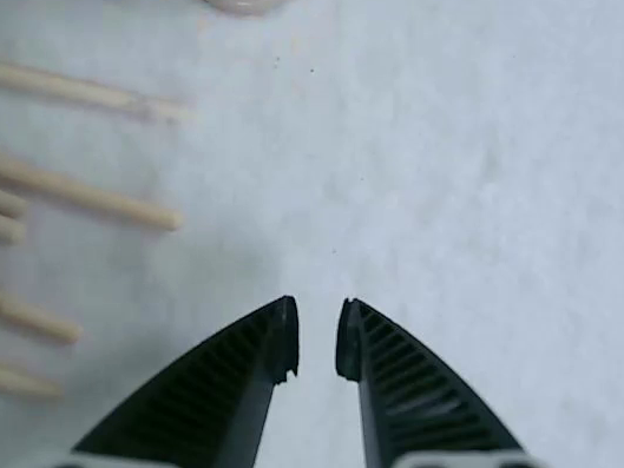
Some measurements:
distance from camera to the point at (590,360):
25.0 cm.
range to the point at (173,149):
20.2 cm.
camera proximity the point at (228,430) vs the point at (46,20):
The point at (228,430).
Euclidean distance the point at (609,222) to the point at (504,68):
9.3 cm.
